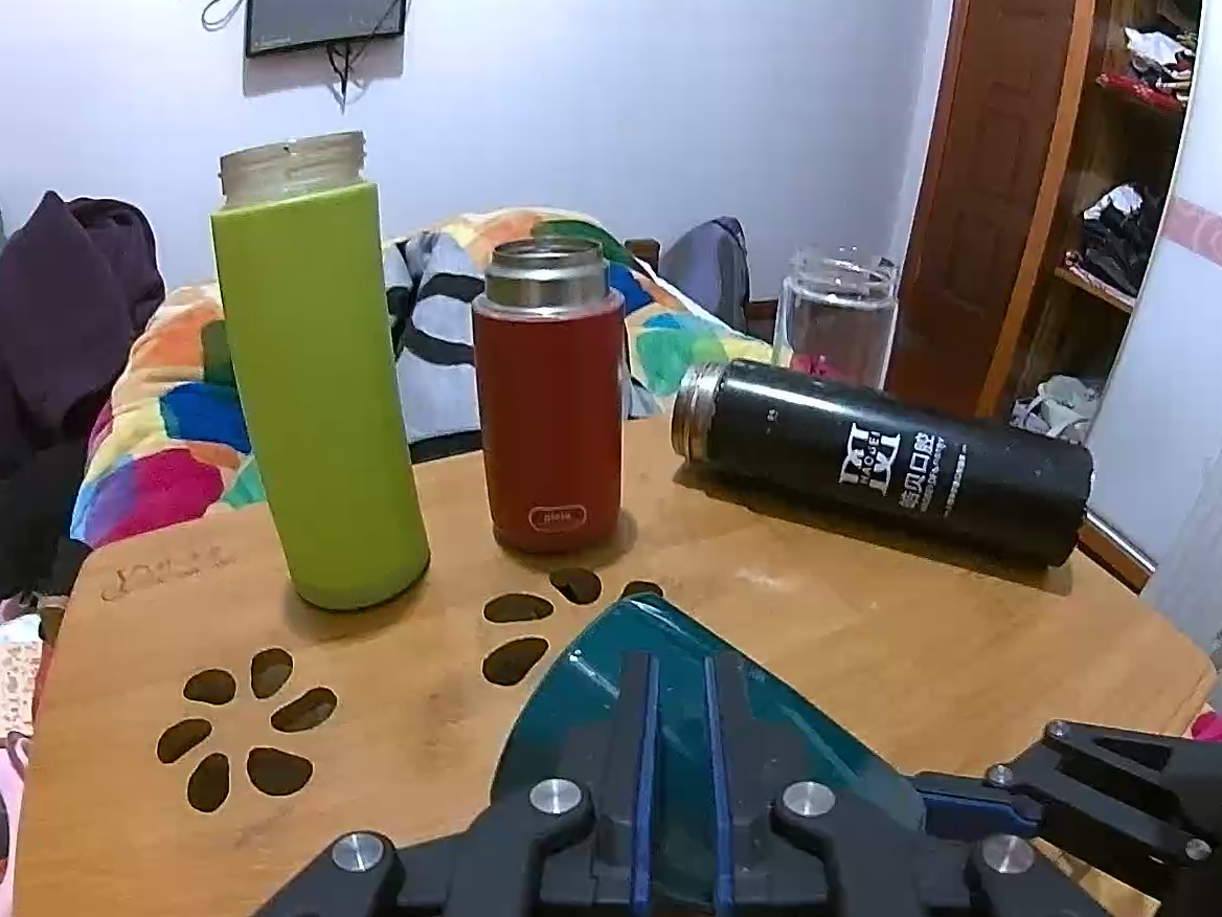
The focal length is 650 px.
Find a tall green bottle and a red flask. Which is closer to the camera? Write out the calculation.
Tall green bottle: at (298, 256), depth ≈ 16.4 cm
Red flask: at (548, 314), depth ≈ 22.1 cm
Comparison: 16.4 < 22.1
Answer: tall green bottle
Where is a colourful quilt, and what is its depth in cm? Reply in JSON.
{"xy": [171, 442], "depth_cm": 47.3}
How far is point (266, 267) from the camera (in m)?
0.16
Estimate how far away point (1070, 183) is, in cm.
117.4
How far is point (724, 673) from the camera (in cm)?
11.5
